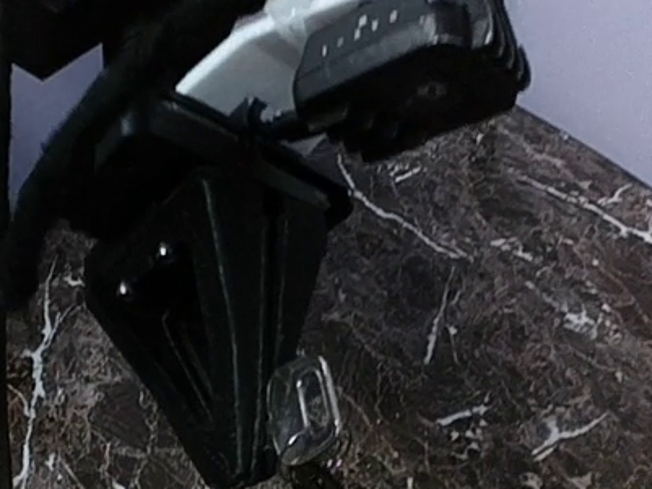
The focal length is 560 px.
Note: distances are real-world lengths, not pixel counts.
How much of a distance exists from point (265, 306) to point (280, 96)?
0.063 m

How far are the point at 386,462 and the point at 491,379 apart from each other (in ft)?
0.349

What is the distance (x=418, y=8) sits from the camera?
112 mm

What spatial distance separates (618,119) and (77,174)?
2.263ft

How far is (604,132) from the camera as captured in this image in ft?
2.215

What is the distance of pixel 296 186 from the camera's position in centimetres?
16.9

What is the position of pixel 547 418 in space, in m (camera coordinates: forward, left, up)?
(0.368, -0.162, -0.122)

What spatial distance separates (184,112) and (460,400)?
0.314m

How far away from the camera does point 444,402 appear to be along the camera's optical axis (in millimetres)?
386

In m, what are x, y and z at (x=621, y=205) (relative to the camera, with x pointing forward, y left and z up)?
(0.567, -0.333, 0.043)

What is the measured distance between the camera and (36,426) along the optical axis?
1.213 ft

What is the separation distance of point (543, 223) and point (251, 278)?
0.476m

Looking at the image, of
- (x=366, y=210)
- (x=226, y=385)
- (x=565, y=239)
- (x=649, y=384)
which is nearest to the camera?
(x=226, y=385)

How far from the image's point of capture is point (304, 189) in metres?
0.172

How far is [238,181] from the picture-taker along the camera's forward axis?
0.472ft

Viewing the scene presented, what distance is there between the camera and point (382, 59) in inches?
4.58

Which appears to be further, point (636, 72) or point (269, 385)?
point (636, 72)

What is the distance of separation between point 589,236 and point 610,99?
239mm

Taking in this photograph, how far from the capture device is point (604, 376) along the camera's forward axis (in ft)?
1.286

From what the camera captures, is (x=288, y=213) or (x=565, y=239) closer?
(x=288, y=213)

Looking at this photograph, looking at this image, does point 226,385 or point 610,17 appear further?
point 610,17

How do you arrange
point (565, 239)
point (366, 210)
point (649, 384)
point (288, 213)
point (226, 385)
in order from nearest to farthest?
1. point (226, 385)
2. point (288, 213)
3. point (649, 384)
4. point (565, 239)
5. point (366, 210)

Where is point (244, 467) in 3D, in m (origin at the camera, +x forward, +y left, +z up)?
(0.125, 0.018, -0.053)
